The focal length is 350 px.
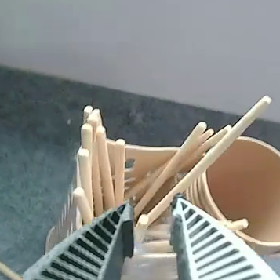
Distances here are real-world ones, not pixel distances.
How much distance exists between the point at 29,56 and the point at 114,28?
10.7 cm

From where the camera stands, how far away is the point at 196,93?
0.485 meters

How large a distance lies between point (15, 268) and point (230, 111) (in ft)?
1.165

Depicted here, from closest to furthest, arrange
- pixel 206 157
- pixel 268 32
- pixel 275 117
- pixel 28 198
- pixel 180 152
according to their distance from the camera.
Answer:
pixel 206 157, pixel 180 152, pixel 28 198, pixel 268 32, pixel 275 117

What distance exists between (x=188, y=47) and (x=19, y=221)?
10.41 inches

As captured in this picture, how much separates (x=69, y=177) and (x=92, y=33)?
6.30 inches

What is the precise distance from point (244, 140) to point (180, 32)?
0.207 m

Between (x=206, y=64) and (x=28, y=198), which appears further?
(x=206, y=64)

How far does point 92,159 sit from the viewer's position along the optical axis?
19.4cm

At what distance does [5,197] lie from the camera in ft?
1.112

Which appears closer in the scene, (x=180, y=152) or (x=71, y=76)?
(x=180, y=152)

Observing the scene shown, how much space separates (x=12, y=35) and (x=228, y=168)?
279mm

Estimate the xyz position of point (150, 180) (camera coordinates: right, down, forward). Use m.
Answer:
(0.007, 0.029, 0.254)

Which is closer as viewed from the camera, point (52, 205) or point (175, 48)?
point (52, 205)

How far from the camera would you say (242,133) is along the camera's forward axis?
0.491 m

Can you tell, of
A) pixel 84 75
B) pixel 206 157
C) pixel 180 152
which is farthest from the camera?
pixel 84 75

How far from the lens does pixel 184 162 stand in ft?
0.768

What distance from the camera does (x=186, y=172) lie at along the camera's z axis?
23.9 cm

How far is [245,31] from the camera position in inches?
15.82

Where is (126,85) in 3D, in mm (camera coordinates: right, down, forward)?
(-18, -71, 465)

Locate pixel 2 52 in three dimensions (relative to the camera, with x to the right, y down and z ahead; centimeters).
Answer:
(-15.5, -9.9, 41.4)

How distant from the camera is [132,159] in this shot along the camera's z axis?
243 mm

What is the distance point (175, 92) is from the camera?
0.480m
